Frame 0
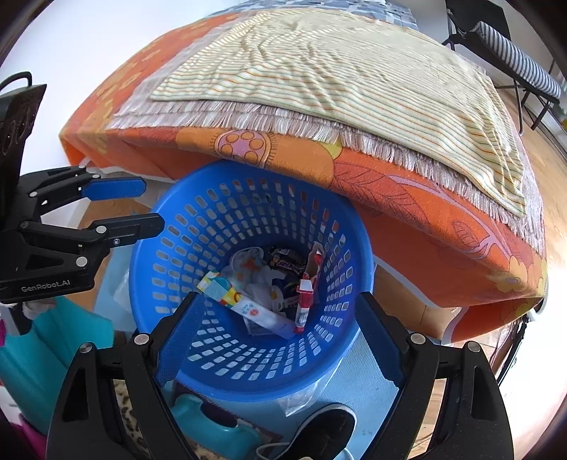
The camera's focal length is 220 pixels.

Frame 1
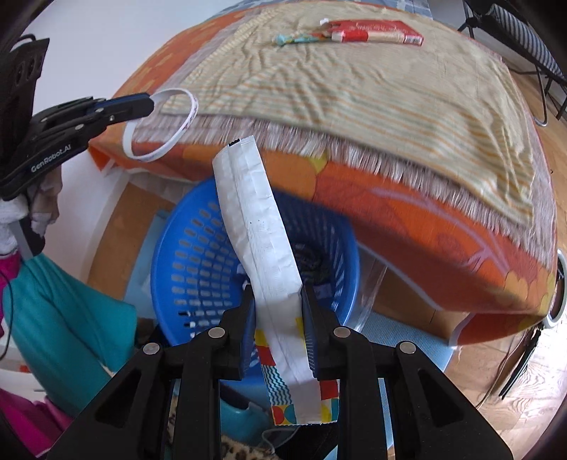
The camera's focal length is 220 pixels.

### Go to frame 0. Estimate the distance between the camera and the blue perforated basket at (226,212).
31.2 centimetres

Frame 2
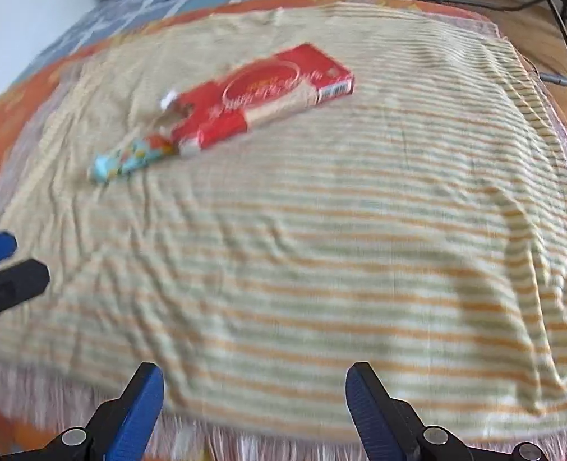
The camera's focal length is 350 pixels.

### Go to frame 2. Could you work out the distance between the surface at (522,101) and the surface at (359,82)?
16.3 centimetres

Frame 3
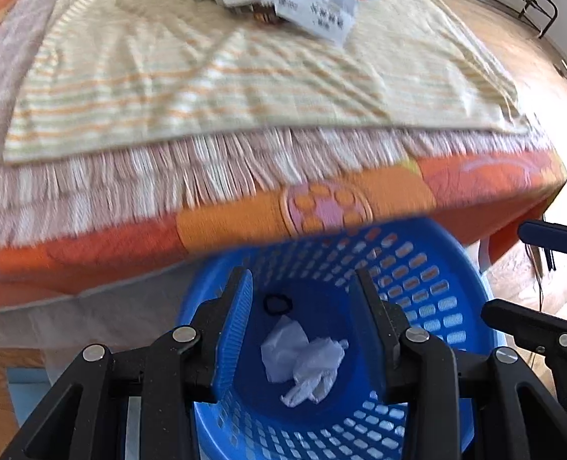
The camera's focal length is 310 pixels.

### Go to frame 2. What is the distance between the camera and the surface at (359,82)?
28.3 centimetres

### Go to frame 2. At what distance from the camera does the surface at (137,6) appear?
74.7 centimetres

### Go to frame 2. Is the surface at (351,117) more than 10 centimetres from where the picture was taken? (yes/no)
yes

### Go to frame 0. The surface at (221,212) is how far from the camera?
30.7 centimetres

